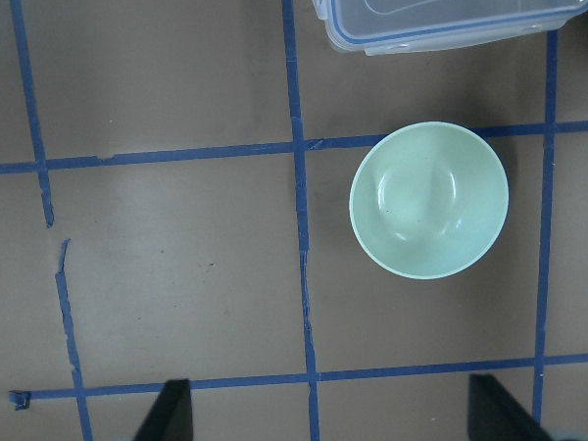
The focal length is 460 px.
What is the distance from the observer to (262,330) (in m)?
0.471

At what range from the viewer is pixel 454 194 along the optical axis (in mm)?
437

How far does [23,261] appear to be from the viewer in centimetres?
45.4

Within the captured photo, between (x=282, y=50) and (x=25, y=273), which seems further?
(x=25, y=273)

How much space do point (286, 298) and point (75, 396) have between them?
0.823ft

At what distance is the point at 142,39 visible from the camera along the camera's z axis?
41.5 centimetres

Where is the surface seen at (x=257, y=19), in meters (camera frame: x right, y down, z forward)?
(-0.033, -0.182, 0.413)

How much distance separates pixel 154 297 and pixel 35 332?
13.1 centimetres

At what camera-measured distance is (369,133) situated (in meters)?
0.435

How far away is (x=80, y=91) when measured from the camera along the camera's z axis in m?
0.423

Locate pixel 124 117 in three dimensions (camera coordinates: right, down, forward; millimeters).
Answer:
(-159, -97, 428)

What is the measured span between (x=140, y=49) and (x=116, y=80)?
0.037m

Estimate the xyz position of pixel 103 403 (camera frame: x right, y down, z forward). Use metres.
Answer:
(-0.204, 0.196, 0.486)

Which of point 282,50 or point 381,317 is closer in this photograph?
point 282,50

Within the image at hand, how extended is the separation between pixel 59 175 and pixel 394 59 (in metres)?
0.335

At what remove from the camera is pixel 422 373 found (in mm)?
481

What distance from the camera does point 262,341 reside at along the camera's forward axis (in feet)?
1.553

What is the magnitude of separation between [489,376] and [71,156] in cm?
41.5

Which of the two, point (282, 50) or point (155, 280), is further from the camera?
point (155, 280)

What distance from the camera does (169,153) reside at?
43.5cm

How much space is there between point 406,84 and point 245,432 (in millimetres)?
396
